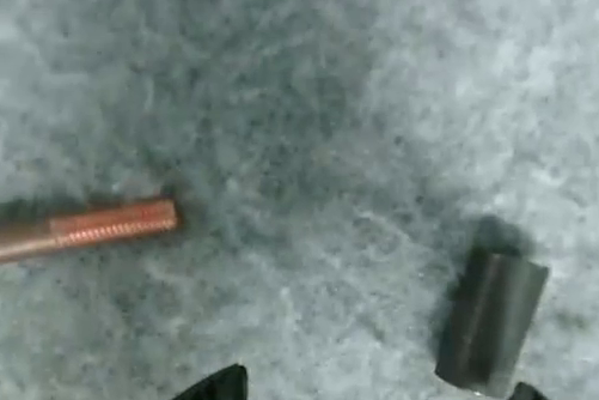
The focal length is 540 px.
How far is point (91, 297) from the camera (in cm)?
14.5
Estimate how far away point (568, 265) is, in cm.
13.9
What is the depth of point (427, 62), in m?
0.134
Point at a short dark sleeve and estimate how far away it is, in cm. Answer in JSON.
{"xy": [491, 317], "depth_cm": 13.1}
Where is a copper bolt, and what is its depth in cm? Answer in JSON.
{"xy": [24, 242], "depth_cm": 13.7}
